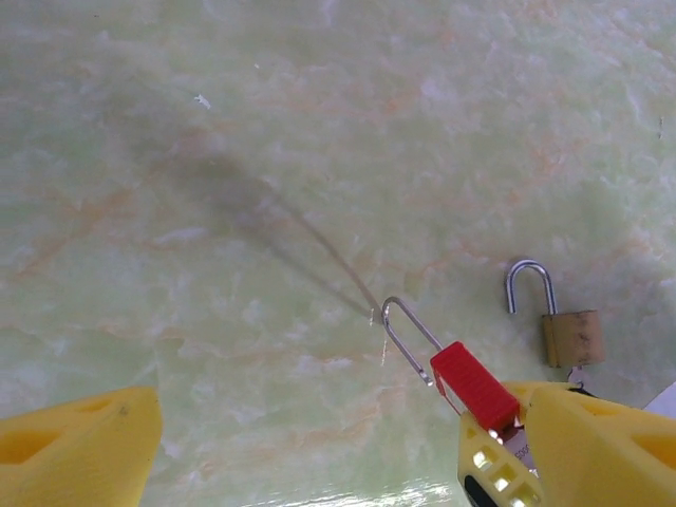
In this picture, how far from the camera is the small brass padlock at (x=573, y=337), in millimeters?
306 millimeters
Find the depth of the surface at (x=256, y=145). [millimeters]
270 millimeters
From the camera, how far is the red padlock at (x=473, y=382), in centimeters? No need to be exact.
21 centimeters
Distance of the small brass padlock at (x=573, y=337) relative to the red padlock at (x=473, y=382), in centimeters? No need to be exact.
15 centimeters
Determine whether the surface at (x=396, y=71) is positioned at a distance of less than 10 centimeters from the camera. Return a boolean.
false
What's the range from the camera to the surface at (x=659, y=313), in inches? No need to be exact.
14 inches
